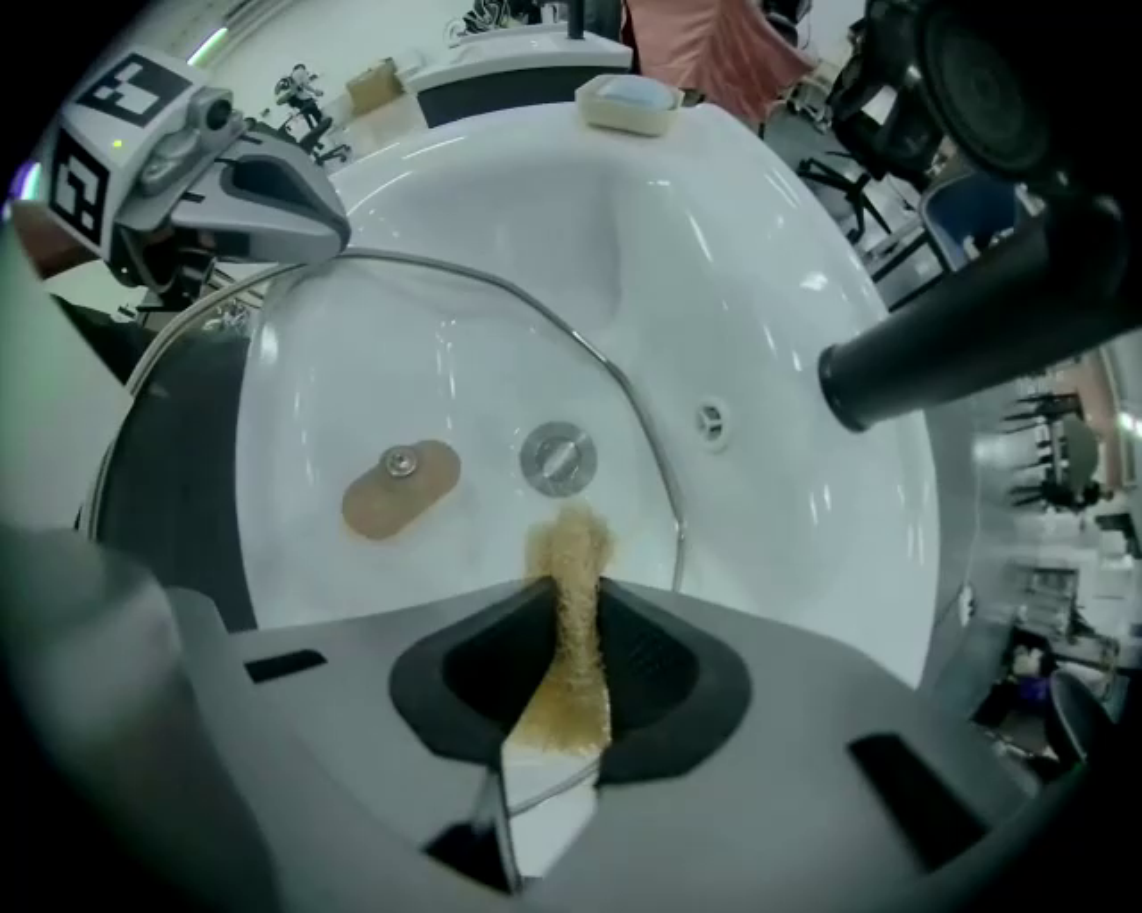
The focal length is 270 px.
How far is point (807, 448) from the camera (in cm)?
9.6
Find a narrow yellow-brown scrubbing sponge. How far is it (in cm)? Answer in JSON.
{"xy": [571, 573], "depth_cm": 10.4}
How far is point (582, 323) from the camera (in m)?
0.21
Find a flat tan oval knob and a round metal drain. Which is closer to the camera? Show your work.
Flat tan oval knob: pixel (402, 487), depth ≈ 11.9 cm
Round metal drain: pixel (557, 459), depth ≈ 20.8 cm
Comparison: 11.9 < 20.8
Closer to the camera: flat tan oval knob
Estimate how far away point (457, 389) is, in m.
0.20
